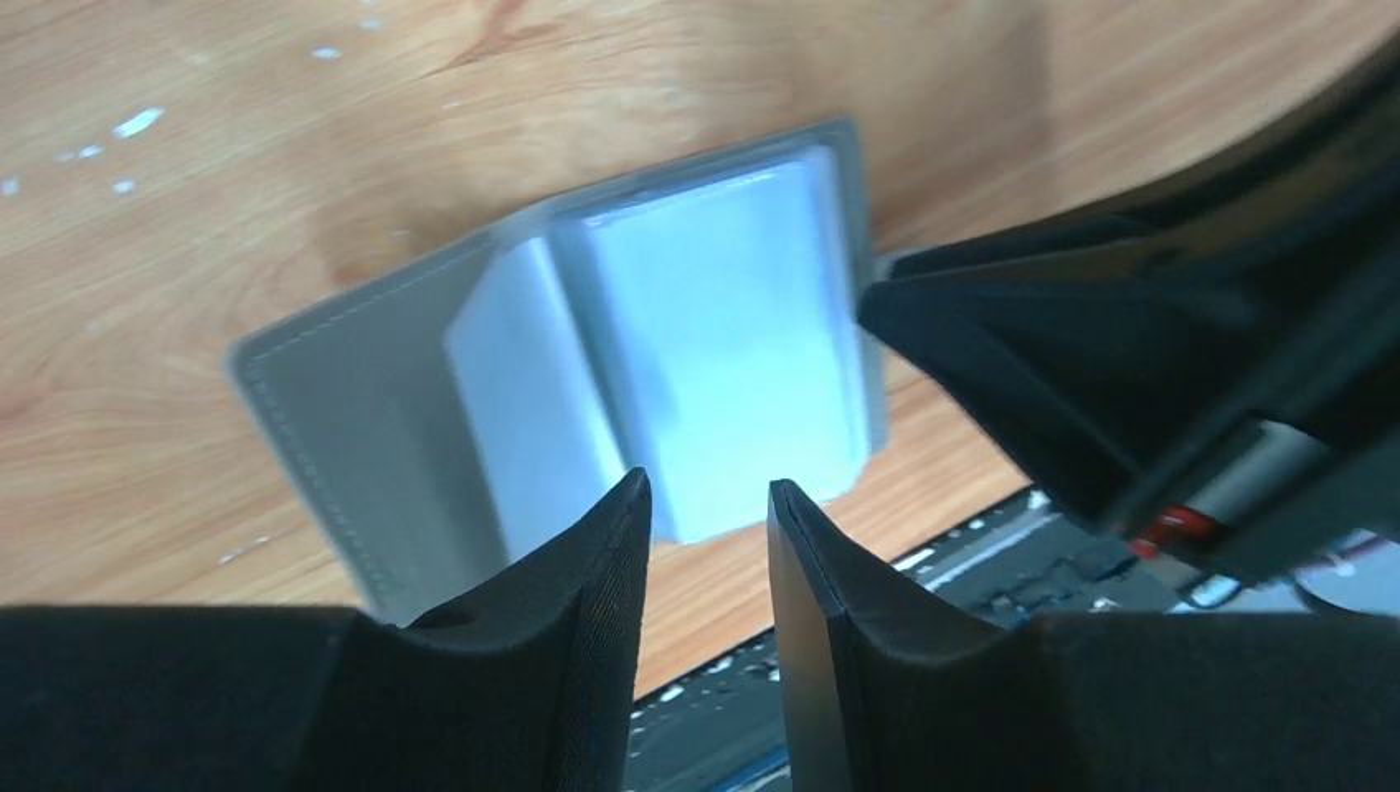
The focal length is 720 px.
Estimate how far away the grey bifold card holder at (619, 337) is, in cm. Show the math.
Physical size ≈ 15.0 cm
Edges: (285, 468), (856, 302)
Size in the image = sqrt((856 - 285)^2 + (468 - 302)^2) = 595 px
Distance = focal length * physical size / size in the image = 720 * 15.0 / 595 = 18.2 cm
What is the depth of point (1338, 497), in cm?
11.2
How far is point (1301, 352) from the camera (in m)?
0.107
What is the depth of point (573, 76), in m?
0.162
